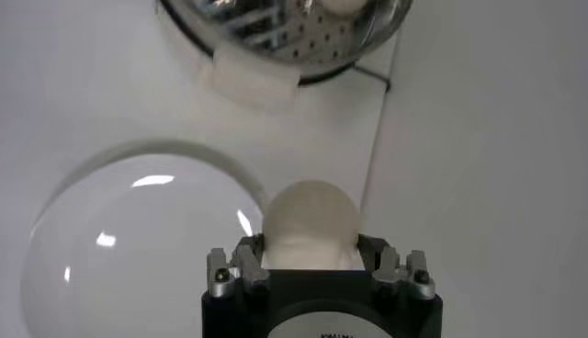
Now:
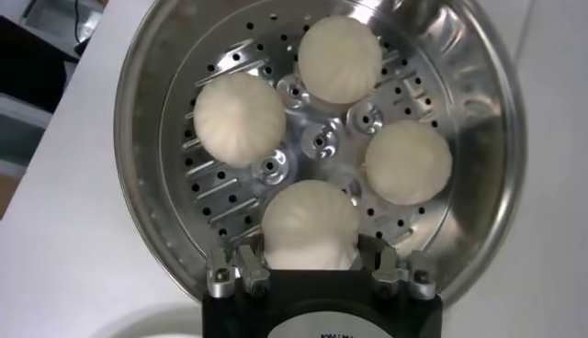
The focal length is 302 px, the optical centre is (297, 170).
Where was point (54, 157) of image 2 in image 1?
out of view
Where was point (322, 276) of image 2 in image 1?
on the gripper
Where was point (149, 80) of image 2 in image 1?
out of view
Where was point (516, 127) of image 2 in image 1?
out of view
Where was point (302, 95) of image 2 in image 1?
out of view
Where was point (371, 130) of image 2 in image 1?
out of view
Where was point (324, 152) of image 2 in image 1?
out of view
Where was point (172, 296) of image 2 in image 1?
[149, 135]
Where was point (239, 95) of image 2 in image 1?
out of view
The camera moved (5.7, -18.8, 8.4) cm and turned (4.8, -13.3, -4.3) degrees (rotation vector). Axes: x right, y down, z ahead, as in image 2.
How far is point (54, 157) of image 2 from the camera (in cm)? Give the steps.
Same point in image 1: out of view, so can't triangulate
Depth ≈ 38.3 cm
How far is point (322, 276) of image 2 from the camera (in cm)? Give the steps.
Same point in image 1: it moves with the camera, so can't triangulate
Depth ≈ 15.1 cm
